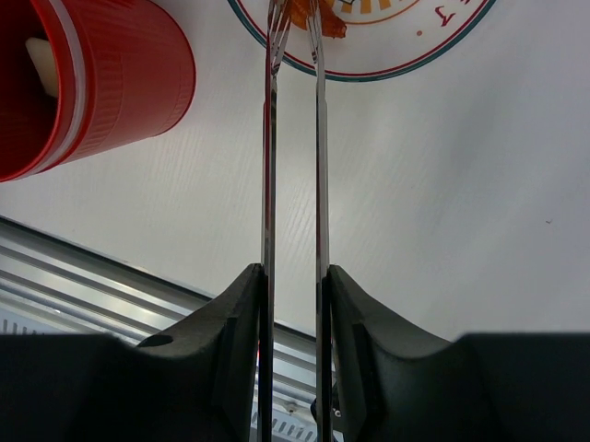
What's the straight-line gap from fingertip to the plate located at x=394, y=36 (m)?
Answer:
0.195 m away.
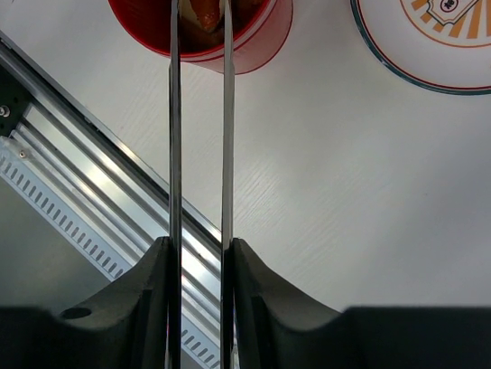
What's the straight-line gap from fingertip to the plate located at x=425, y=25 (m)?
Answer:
0.284 m away.
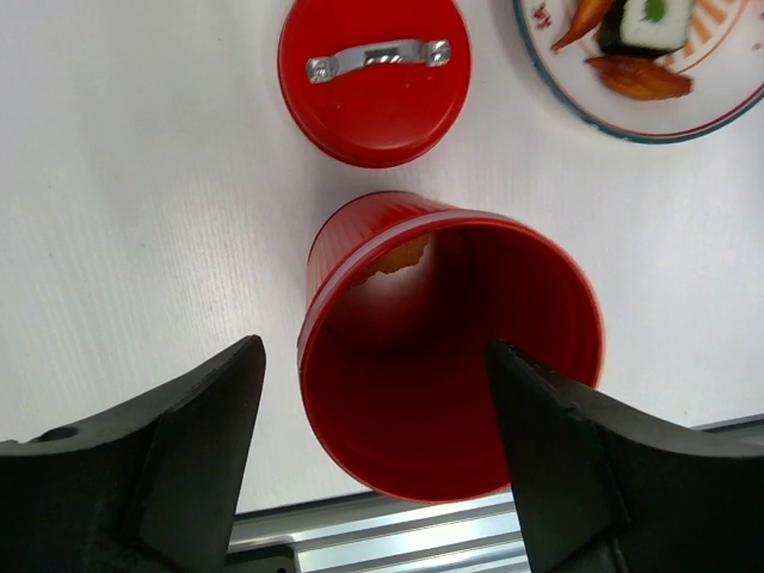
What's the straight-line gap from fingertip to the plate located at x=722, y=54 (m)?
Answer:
0.303 m away.
